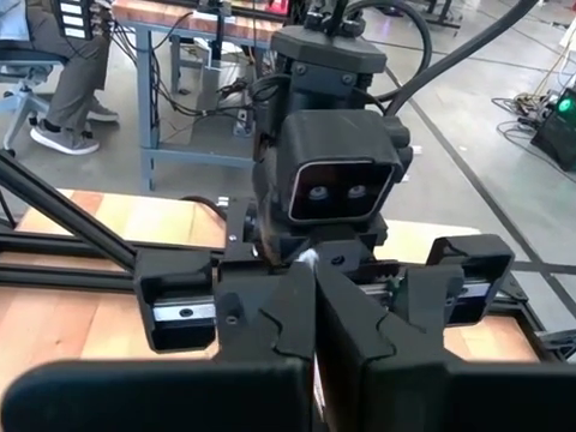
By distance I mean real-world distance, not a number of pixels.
| pixel 265,330 / pixel 462,259 distance | 15.5cm |
| farther one between pixel 323,39 and pixel 153,331 | Pixel 323,39 |
| additional distance pixel 462,259 beyond pixel 472,399 | 15.8cm |
| deeper of pixel 359,119 and pixel 265,330 | Pixel 359,119 |
